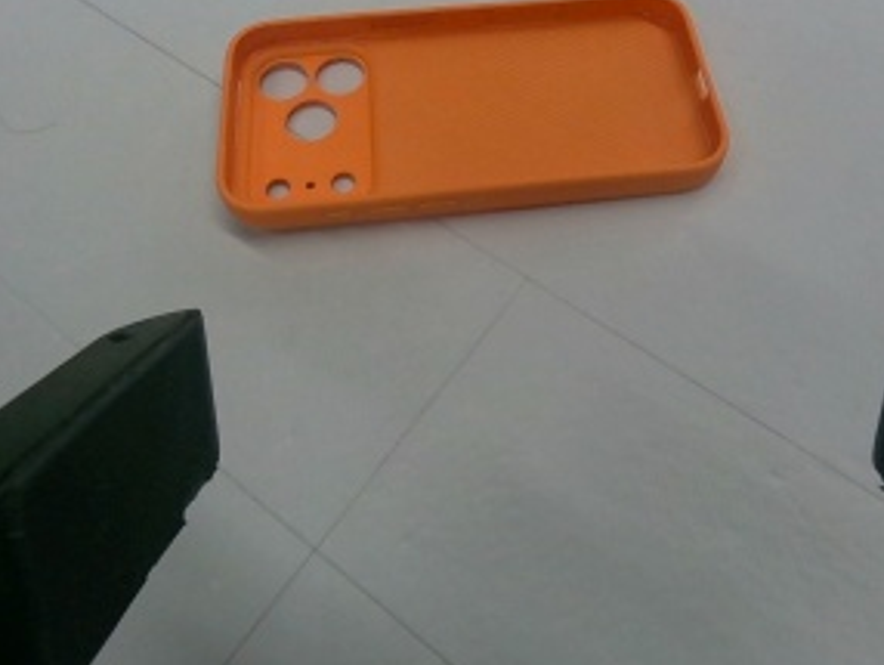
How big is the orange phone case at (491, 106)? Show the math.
Real size ≈ 15.8 cm
Edge pixels: (222, 131), (714, 86)
Apparent size = √((714 - 222)² + (131 - 86)²) = 494 px
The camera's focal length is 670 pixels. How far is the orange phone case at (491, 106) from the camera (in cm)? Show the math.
Depth = focal length · real size / apparent size = 670 · 15.8 / 494 = 21.4 cm
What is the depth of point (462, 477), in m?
0.17
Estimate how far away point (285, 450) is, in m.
0.18
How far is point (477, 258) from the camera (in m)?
0.20
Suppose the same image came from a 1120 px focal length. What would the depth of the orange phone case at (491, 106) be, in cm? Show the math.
Depth = focal length · real size / apparent size = 1120 · 15.8 / 494 = 35.8 cm
